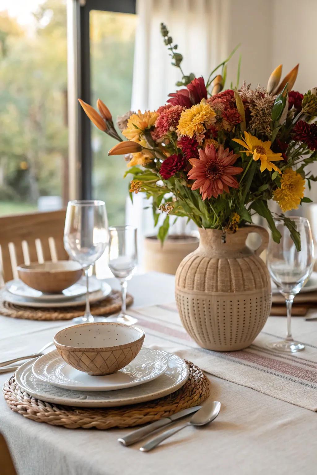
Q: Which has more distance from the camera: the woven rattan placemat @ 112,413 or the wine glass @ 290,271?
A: The wine glass
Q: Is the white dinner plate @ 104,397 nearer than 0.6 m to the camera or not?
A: No
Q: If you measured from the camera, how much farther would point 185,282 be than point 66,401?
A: ~0.32 m
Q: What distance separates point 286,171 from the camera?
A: ~1.51 m
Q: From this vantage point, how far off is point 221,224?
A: ~1.54 m
